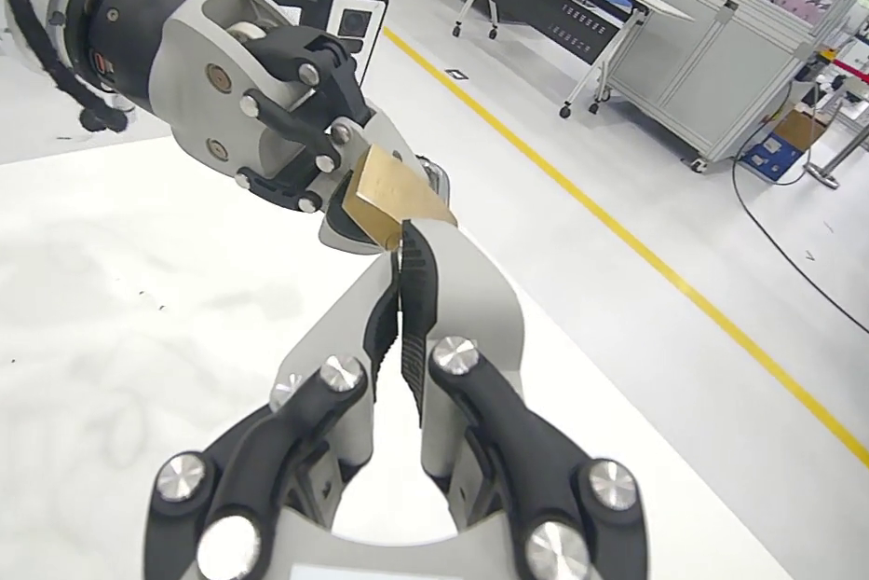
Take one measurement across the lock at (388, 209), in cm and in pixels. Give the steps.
Actual size ≈ 3.2 cm
Opposite edges: (366, 232), (420, 178)
Apparent size = √((420 − 366)² + (232 − 178)²) = 76 px
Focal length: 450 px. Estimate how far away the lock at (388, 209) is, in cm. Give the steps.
Depth = focal length × actual size / apparent size = 450 × 3.2 / 76 = 18.9 cm
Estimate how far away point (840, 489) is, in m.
1.320
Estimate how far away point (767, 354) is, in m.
1.693
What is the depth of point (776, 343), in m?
1.756
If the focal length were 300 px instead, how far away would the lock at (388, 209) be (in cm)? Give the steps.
Depth = focal length × actual size / apparent size = 300 × 3.2 / 76 = 12.6 cm
